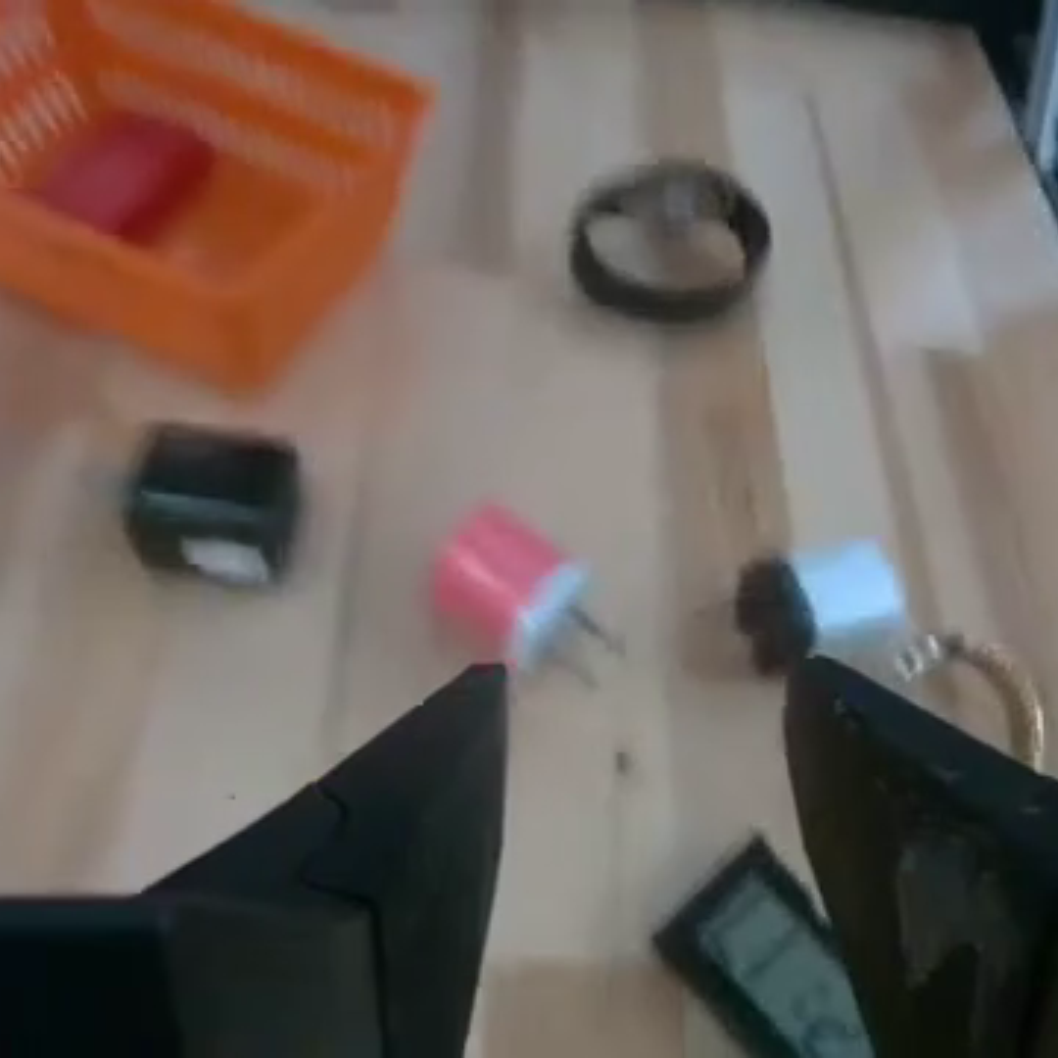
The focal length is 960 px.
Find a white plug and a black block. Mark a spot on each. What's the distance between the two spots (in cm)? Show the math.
White plug: pixel (830, 601), depth ≈ 25.1 cm
Black block: pixel (213, 504), depth ≈ 23.7 cm
Difference across the image ≈ 16.0 cm
Depth difference = 25.1 - 23.7 = 1.4 cm
Total distance = √(difference across the image² + depth difference²) = √(16.0² + 1.4²) = 16.1 cm
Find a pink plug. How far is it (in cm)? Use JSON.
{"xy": [504, 583], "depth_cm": 24.0}
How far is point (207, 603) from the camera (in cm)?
25.6
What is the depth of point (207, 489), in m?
0.238
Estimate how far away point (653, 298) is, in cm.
32.5
